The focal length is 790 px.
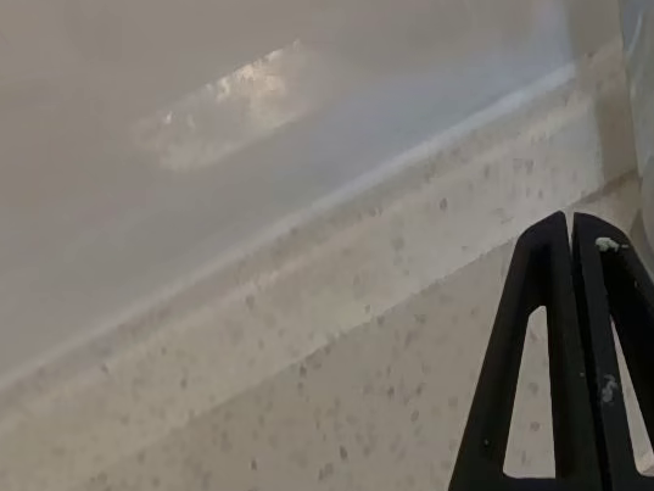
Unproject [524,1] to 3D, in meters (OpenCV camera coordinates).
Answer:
(0.054, -0.067, 0.213)

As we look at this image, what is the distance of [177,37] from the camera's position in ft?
0.63

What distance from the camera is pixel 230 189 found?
224 mm

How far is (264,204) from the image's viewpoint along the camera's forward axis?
0.23 meters

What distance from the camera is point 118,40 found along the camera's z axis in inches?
7.38

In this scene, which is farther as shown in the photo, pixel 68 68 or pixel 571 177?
pixel 571 177

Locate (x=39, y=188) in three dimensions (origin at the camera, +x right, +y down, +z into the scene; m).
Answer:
(-0.065, -0.013, 0.205)

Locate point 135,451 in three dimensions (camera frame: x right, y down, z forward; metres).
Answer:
(-0.057, 0.065, 0.266)

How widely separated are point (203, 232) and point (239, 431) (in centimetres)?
6.8

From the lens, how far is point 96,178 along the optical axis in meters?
0.21

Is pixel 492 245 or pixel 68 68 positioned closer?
pixel 68 68

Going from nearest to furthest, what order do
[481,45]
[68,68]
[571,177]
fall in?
[68,68] < [481,45] < [571,177]

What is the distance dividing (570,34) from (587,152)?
0.04 meters

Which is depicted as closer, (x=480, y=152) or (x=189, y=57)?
(x=189, y=57)

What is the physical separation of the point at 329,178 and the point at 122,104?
60mm

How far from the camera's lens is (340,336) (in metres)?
0.26

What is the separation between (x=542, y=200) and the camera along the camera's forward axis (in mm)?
254

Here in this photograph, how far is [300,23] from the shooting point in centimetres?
19.8

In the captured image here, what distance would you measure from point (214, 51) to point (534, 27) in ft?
0.29

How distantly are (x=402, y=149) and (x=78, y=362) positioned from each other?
4.32 inches

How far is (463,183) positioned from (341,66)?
56mm

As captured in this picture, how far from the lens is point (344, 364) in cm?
25.8

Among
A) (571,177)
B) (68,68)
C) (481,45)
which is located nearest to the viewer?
(68,68)
